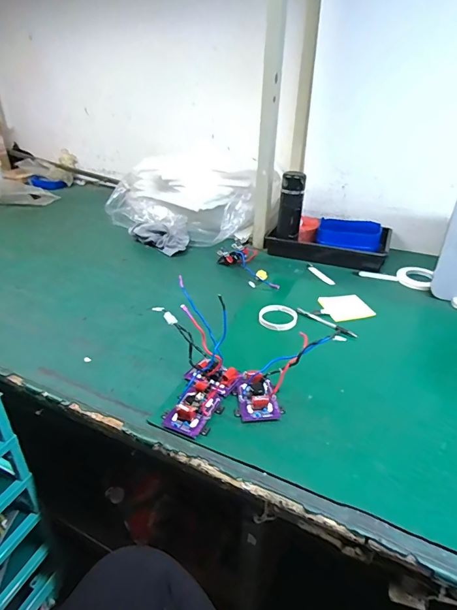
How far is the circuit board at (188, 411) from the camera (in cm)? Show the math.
Edges: (216, 389), (175, 433)
True size ≈ 10.0 cm
Apparent size = √((216 − 175)² + (433 − 389)²) = 60 px
Focal length ≈ 380 px
Distance = focal length × true size ÷ apparent size = 380 × 10.0 ÷ 60 = 63.3 cm
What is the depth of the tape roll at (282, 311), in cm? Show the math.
Edges: (258, 318), (297, 318)
True size ≈ 9.3 cm
Apparent size = 297 − 258 = 39 px
Distance = focal length × true size ÷ apparent size = 380 × 9.3 ÷ 39 = 90.6 cm
